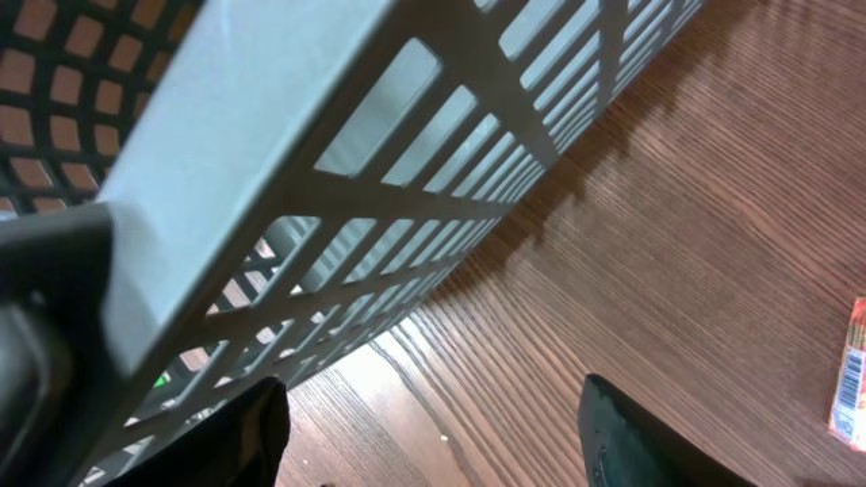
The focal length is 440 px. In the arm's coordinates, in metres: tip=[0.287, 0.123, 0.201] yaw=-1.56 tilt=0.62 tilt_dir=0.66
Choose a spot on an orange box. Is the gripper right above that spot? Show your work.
Orange box: pixel (840, 418)
Where the gripper would land: (560, 304)
Gap right in the picture ≈ 0.138 m
Gap up in the picture ≈ -0.049 m
Picture right, in the arm's axes = (cos(yaw), sin(yaw)) = (cos(-1.56), sin(-1.56)) = (0.011, -1.000)
Picture up, in the arm's axes = (-sin(yaw), cos(yaw)) = (1.000, 0.011)
Move = gap right * picture right + gap up * picture up = 0.138 * (0.011, -1.000) + (-0.049) * (1.000, 0.011) = (-0.047, -0.139) m
New position = tip + move = (0.287, 0.123) + (-0.047, -0.139) = (0.240, -0.016) m
Length of the move = sqrt((-0.047)^2 + (-0.139)^2) = 0.147 m
Lined up (within 0.02 m)? 0.147 >= 0.02, so no
